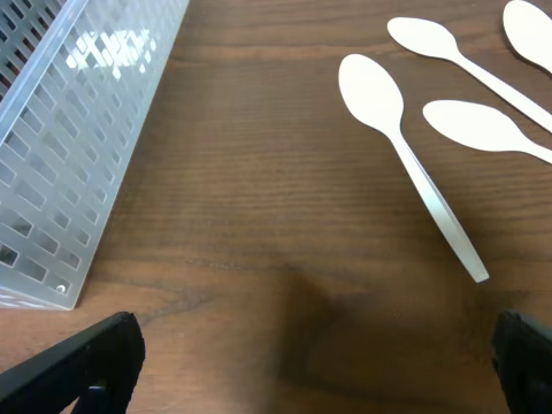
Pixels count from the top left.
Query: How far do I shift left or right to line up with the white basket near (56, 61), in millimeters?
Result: left 122 mm
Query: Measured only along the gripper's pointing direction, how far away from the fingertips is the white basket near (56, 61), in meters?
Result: 0.116 m
